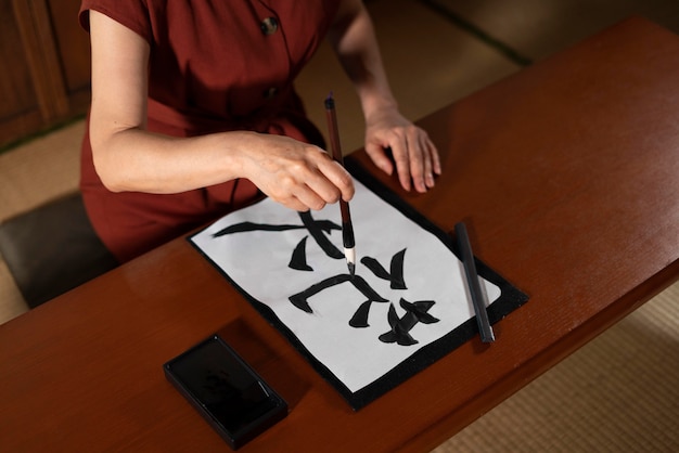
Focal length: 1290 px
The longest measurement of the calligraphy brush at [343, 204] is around 0.22 metres.
